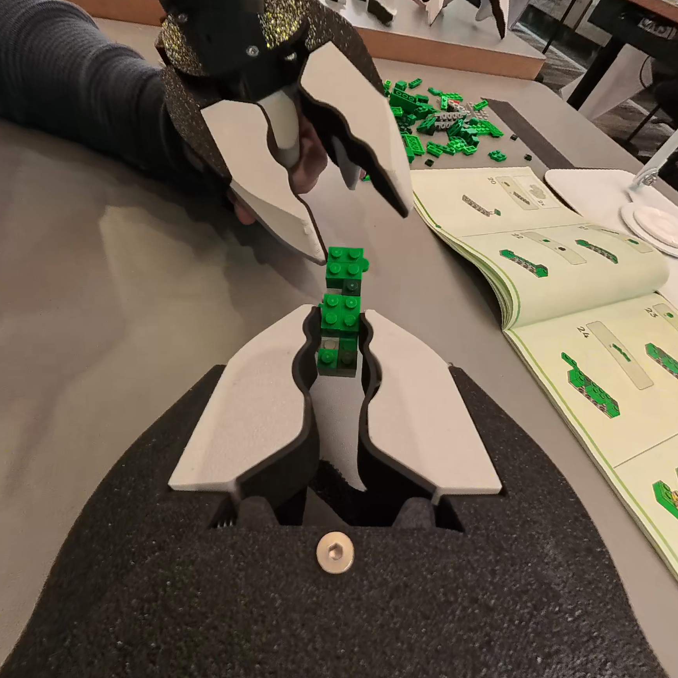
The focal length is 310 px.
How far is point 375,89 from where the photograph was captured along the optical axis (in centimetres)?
14.7

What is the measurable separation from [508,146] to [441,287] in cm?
28.8

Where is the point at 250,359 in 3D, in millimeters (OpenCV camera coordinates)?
(-27, 6, 96)

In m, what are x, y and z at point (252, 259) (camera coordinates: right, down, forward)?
(-0.059, -0.055, 0.213)

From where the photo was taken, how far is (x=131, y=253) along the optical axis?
196 millimetres

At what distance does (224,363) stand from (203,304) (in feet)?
0.137

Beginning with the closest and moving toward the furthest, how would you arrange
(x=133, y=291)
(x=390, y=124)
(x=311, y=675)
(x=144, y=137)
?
(x=311, y=675)
(x=390, y=124)
(x=133, y=291)
(x=144, y=137)

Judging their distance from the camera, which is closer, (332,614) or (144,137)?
(332,614)

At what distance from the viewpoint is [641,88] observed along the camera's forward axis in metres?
1.815

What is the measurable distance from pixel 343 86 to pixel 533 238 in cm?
20.0

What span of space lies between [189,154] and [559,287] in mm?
273

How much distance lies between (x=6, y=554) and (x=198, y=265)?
15.6cm

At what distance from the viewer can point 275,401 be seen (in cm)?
8.2

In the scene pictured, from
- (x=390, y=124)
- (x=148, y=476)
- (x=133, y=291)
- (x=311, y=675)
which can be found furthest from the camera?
(x=133, y=291)

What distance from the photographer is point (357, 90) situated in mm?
147

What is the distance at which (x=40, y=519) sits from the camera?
12.3cm

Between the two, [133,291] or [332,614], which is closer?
[332,614]

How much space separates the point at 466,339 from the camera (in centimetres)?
21.1

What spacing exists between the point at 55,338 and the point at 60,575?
0.154m

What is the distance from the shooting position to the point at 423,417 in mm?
78

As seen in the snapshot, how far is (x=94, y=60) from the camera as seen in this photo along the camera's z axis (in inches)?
8.08

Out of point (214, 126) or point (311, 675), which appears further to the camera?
point (214, 126)

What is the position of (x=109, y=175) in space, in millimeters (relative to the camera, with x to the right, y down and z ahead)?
(-169, -121, 230)
